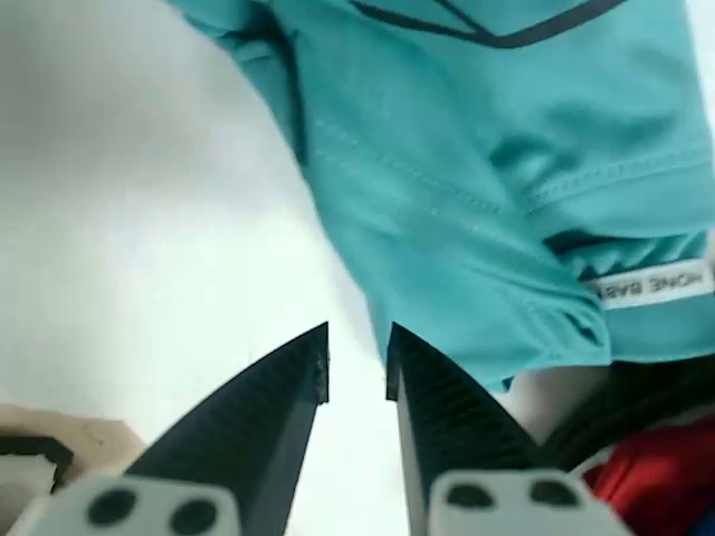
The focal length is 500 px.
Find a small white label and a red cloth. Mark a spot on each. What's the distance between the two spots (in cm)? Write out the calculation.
Small white label: at (654, 285), depth ~ 14.6 cm
Red cloth: at (659, 470), depth ~ 14.6 cm
Offset across the image ~ 5.4 cm
Depth offset = 14.6 - 14.6 = 0.0 cm
Straight-line distance = sqrt(offset across the image**2 + depth offset**2) = sqrt(5.4**2 + 0.0**2) = 5.4 cm
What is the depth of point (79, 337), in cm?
20.5
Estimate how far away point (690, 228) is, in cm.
14.2
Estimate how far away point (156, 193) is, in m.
0.173
